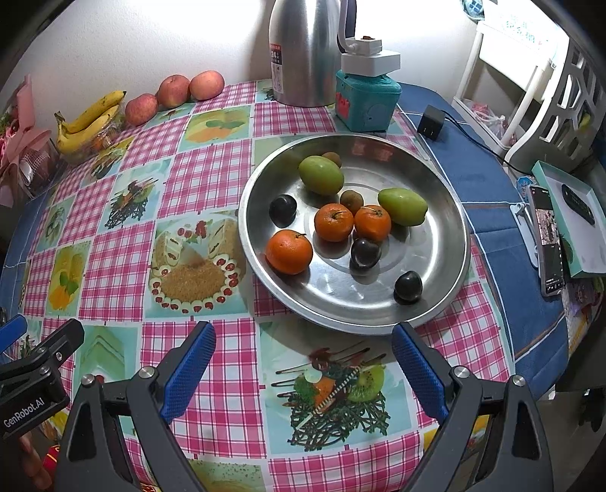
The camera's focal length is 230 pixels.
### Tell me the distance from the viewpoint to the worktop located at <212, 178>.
26.6 cm

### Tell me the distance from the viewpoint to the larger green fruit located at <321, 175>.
22.4 cm

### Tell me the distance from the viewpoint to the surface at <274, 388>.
16.4 cm

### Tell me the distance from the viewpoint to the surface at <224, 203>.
24.9 cm

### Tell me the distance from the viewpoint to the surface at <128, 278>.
21.2 cm

